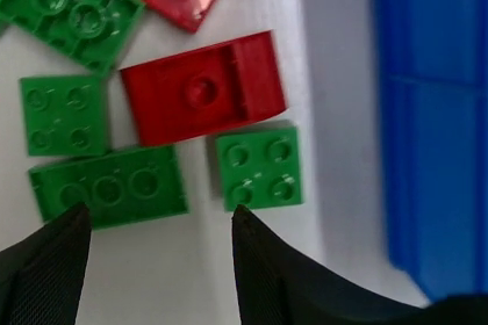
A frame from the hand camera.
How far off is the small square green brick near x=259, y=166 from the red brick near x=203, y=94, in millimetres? Around 36 millimetres.
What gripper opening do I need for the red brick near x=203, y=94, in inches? Around 1.2 inches.
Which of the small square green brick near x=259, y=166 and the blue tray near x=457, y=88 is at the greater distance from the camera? The small square green brick.
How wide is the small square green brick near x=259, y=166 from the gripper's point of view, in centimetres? Around 3.2 centimetres.
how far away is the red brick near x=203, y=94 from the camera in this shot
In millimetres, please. Around 172 millimetres.
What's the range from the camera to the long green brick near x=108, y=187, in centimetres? Around 19.4 centimetres.
